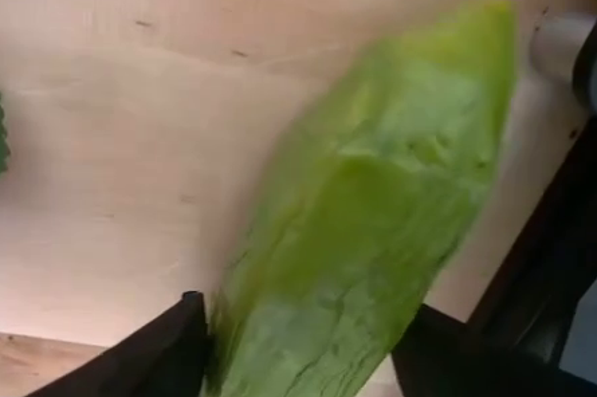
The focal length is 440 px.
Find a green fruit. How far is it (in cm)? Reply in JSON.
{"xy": [378, 179], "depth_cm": 7.1}
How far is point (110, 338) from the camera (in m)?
0.137
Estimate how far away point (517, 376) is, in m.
0.064
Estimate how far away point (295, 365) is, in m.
0.090
